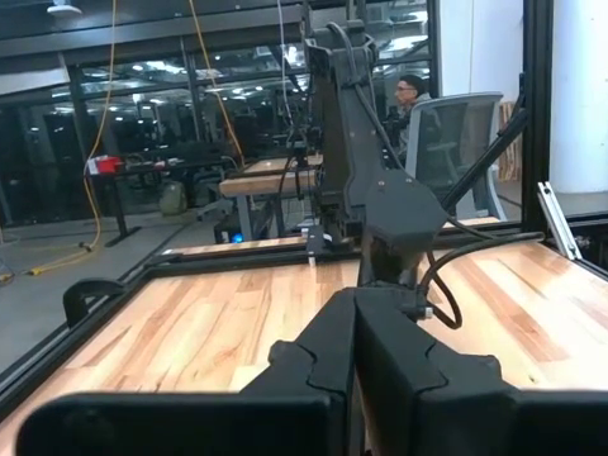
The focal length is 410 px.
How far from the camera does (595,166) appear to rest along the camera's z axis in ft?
11.419

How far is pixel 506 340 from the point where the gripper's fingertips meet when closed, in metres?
0.424

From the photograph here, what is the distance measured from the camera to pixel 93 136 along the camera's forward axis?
4.320 metres

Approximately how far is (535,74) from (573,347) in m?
0.472

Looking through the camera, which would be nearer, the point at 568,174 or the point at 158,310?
the point at 158,310

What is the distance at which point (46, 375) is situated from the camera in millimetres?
486

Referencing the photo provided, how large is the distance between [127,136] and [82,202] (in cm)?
88.5

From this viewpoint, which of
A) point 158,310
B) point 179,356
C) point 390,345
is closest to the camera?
point 390,345

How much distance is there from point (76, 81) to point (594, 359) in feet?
16.098

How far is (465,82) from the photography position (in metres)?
3.815

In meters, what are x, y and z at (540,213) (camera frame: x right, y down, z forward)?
(0.423, -0.026, 0.716)

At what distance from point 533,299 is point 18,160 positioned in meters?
5.138

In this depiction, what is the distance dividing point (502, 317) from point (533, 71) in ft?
1.426

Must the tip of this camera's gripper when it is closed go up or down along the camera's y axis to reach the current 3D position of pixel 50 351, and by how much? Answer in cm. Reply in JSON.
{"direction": "down", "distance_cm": 13.4}

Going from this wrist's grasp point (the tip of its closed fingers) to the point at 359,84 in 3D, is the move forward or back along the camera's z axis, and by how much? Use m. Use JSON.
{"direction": "forward", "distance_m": 0.353}

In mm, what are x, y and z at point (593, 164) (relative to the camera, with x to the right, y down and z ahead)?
(2538, -561, 3480)

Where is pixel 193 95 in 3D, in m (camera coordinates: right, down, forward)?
(-1.115, -1.337, 4.187)

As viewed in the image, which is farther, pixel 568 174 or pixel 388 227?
pixel 568 174

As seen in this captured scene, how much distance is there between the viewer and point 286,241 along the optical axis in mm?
882

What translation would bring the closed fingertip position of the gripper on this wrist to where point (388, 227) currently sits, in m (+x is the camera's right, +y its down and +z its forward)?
(0.054, -0.021, 0.219)

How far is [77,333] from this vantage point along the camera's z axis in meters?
0.569

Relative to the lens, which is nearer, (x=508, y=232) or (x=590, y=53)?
(x=508, y=232)

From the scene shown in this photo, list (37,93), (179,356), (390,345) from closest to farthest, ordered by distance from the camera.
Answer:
(390,345) → (179,356) → (37,93)

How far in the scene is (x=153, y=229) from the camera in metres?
4.399

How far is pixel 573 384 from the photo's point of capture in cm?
37.4

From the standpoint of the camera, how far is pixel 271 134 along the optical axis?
419.7 cm

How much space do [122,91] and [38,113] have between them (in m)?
0.892
